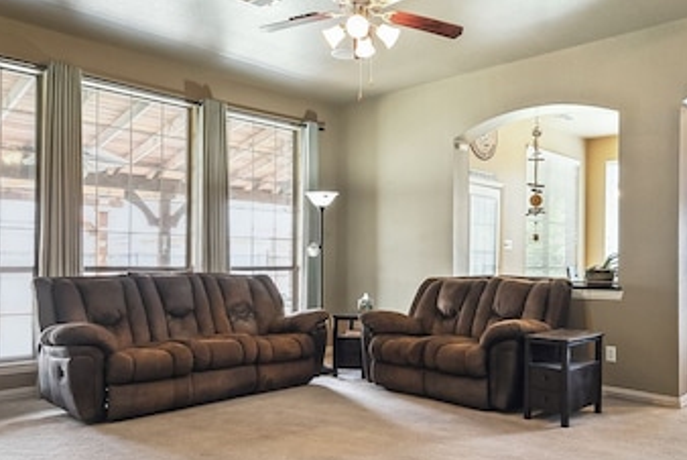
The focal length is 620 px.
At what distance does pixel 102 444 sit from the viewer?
12.7 feet

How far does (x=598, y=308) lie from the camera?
514cm

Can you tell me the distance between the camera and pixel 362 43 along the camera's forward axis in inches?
146

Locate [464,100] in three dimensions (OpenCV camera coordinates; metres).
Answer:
(1.25, -1.31, 6.32)

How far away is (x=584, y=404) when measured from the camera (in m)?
4.42

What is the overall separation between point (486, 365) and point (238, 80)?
156 inches

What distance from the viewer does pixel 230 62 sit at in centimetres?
621

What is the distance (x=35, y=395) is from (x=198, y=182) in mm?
2351

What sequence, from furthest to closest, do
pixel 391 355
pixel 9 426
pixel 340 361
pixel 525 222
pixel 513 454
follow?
1. pixel 525 222
2. pixel 340 361
3. pixel 391 355
4. pixel 9 426
5. pixel 513 454

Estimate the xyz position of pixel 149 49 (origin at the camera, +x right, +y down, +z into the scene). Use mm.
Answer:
(-1745, -1633, 5944)

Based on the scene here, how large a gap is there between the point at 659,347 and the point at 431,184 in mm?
2800

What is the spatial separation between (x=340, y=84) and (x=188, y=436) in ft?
13.7

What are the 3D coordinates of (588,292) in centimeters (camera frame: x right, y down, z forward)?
(213, 54, 520)

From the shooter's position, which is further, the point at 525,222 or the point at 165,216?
the point at 525,222

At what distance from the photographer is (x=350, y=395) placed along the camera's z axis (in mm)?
5087

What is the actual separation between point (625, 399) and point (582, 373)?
83 cm

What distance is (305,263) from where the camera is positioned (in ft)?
23.5

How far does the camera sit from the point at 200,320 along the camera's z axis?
17.7ft

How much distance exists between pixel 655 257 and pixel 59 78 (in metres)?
5.10

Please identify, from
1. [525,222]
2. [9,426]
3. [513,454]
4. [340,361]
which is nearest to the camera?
[513,454]

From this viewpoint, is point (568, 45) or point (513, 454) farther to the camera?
point (568, 45)

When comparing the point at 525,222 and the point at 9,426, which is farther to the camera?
the point at 525,222

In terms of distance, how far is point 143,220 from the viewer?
6054 millimetres
